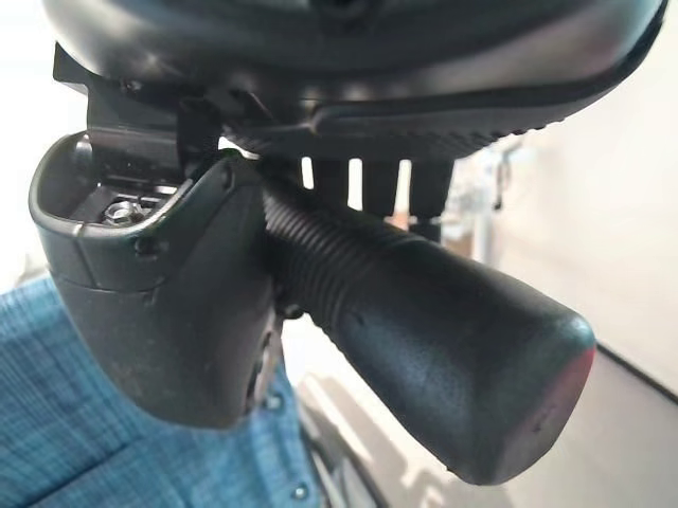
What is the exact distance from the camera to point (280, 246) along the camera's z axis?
0.295 ft

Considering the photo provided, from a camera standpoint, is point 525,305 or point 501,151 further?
point 501,151

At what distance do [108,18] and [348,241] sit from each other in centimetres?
5.9

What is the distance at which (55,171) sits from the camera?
64mm

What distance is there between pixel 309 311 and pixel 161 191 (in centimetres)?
4.4

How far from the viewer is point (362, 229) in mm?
84

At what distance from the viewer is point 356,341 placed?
0.072m

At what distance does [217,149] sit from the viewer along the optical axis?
0.232ft

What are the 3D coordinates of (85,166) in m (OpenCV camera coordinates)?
(-0.054, -0.021, 0.067)

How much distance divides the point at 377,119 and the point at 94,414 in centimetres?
18.4

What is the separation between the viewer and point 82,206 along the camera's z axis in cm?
6.5

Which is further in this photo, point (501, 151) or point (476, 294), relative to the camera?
point (501, 151)

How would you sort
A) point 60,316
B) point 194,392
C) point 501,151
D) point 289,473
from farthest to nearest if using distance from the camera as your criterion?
1. point 501,151
2. point 289,473
3. point 60,316
4. point 194,392

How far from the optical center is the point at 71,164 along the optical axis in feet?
0.219

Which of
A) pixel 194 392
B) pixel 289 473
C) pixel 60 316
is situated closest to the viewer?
pixel 194 392

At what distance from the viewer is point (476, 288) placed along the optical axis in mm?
66

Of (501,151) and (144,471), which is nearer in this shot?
(144,471)

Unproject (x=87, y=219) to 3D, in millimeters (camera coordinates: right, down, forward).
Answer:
(-49, -9, 62)

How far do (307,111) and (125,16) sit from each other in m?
0.031

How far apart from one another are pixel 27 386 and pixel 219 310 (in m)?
0.132

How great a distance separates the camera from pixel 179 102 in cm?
6.1

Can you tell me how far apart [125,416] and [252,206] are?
0.153 metres

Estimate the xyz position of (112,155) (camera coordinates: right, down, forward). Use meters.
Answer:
(-0.045, -0.022, 0.064)
